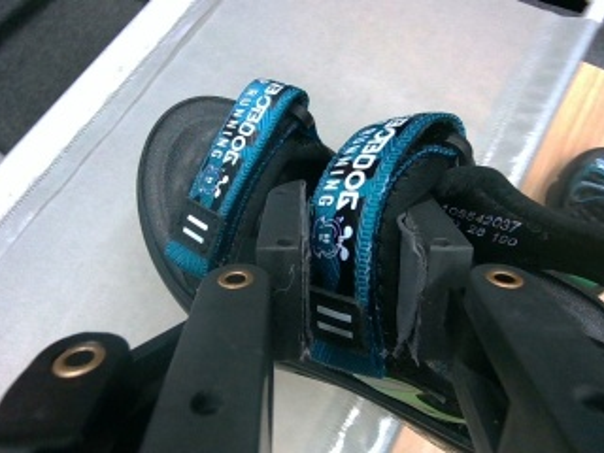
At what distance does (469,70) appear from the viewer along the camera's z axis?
24.3 centimetres

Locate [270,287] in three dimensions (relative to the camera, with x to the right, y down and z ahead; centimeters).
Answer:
(-0.6, 1.1, 7.7)

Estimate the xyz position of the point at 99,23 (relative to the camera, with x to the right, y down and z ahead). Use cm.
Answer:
(-73.0, -73.2, 149.6)

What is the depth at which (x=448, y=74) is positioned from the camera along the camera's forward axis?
0.799ft

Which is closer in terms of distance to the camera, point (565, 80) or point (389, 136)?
point (389, 136)

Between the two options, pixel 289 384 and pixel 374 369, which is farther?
pixel 289 384

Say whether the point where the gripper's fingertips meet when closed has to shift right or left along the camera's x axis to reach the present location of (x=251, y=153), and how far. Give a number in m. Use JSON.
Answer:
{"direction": "left", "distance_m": 0.024}

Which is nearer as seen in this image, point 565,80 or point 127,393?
point 127,393

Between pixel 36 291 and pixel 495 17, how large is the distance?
0.31 metres

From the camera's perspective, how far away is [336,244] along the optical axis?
0.10 m

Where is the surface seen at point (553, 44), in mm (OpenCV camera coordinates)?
(153, -110, 241)

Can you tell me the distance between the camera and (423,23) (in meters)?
0.26

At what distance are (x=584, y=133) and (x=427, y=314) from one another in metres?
0.46

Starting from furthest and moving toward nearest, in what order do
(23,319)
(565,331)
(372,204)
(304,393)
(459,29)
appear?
(459,29)
(23,319)
(304,393)
(372,204)
(565,331)

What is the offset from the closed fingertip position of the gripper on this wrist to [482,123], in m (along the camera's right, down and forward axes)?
(0.094, -0.054, 0.122)

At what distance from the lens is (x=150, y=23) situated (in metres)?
0.28

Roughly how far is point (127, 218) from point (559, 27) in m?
0.28

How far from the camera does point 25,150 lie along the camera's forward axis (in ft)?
0.81

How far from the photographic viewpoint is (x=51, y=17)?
1524 millimetres

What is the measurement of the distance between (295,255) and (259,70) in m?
0.21

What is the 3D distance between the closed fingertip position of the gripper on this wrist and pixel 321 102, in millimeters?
157

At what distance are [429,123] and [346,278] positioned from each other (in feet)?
0.16

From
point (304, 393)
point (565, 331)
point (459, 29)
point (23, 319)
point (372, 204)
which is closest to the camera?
point (565, 331)

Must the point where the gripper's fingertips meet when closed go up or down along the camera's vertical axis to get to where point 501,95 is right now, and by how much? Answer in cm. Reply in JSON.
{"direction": "up", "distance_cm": 7.2}

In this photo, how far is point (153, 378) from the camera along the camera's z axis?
0.07m

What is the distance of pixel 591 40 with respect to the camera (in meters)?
0.24

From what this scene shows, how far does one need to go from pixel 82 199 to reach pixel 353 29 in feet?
0.64
